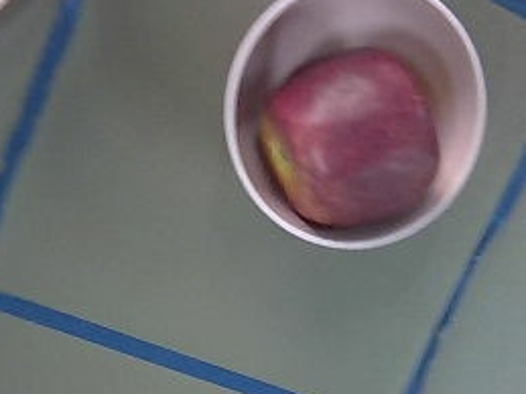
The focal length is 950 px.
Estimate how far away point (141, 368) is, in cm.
49.6
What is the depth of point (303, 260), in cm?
50.2
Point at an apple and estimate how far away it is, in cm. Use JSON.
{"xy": [350, 139], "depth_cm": 41.3}
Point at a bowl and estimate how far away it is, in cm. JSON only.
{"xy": [350, 9], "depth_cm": 44.5}
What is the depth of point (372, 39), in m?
0.456
